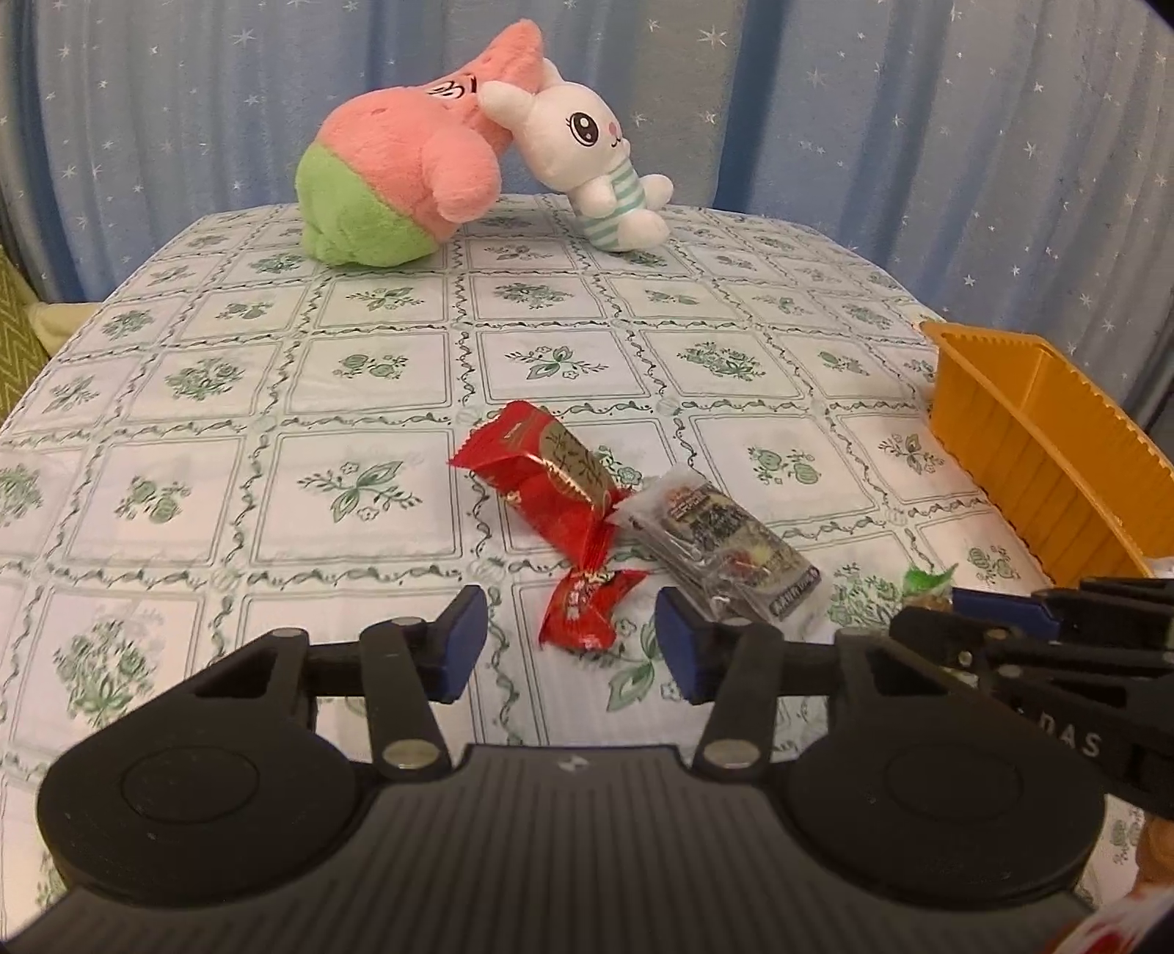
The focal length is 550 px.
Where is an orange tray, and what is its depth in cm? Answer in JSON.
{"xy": [1028, 448], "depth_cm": 21.6}
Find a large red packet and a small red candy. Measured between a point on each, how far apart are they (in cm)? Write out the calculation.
Large red packet: at (547, 474), depth ≈ 18.9 cm
Small red candy: at (588, 606), depth ≈ 17.0 cm
Gap across the image ≈ 4.4 cm
Depth gap = 18.9 − 17.0 = 1.9 cm
Straight-line distance = √(gap across the image² + depth gap²) = √(4.4² + 1.9²) = 4.8 cm
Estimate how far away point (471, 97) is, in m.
0.337
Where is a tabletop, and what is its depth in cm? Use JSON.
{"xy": [367, 353], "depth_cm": 28.1}
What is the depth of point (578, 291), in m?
0.363
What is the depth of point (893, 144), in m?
0.609
